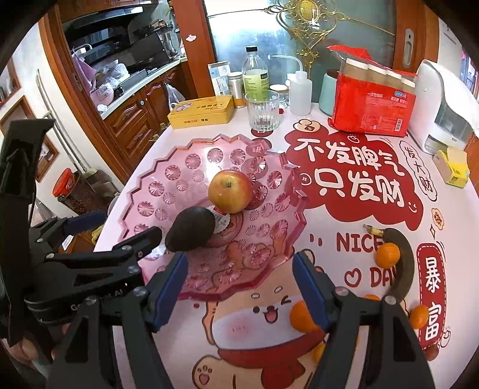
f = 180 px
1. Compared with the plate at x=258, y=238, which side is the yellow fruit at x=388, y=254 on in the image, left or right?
right
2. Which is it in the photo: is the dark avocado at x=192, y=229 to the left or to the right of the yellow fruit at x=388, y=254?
left
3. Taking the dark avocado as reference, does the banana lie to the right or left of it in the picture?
right
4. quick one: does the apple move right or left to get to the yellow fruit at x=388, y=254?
right
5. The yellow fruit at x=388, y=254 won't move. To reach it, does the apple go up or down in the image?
down
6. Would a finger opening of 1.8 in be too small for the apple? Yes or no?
yes
